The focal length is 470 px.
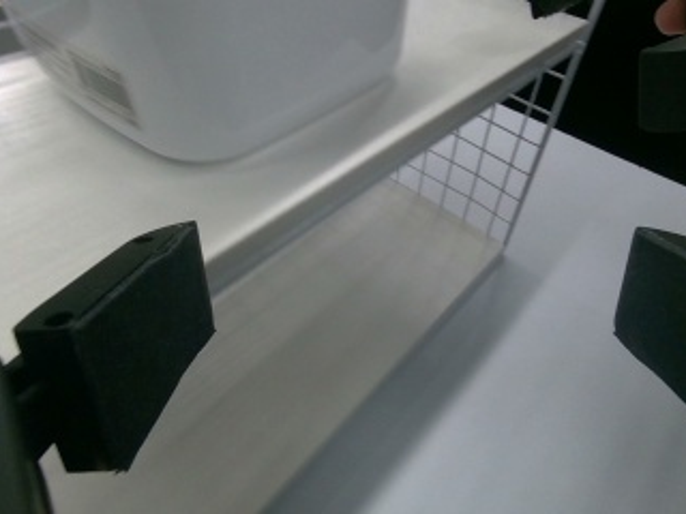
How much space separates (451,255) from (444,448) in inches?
6.07

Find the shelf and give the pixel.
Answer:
(13, 202)

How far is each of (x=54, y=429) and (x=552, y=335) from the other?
350mm

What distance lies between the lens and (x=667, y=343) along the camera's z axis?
0.077 meters

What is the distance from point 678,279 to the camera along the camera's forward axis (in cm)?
7.3

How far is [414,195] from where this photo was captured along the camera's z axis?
1.415ft

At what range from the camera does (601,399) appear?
1.028 ft

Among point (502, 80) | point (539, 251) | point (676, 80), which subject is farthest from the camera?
point (539, 251)

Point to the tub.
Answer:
[217, 65]

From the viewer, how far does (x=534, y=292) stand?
0.375m

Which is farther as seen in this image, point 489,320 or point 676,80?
point 489,320

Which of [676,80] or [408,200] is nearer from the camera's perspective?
[676,80]

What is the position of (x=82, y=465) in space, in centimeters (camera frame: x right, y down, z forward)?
(-3.6, 2.9, 6.7)

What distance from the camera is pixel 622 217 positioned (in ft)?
1.439

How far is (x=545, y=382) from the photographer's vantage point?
32.2 centimetres

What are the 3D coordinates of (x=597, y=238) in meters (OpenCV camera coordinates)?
(0.239, -0.017, 0.419)

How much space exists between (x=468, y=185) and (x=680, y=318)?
0.401m

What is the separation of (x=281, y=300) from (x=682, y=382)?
297 millimetres

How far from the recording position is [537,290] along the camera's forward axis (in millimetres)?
376
